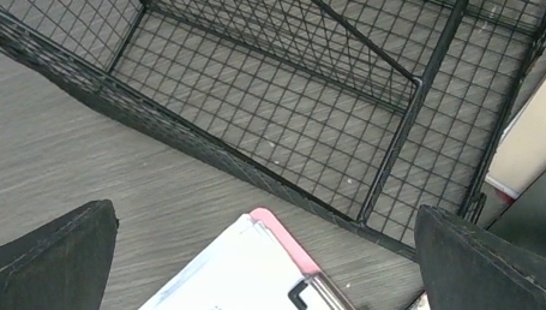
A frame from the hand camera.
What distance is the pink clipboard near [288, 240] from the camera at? Around 37.2 cm.
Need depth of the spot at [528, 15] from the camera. 38.0 cm, roughly.
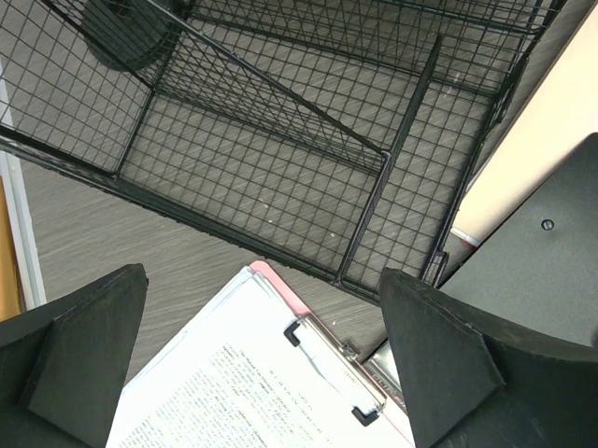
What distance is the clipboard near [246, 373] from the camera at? Around 33.9 cm.
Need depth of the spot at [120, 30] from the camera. 38.3 cm, roughly.
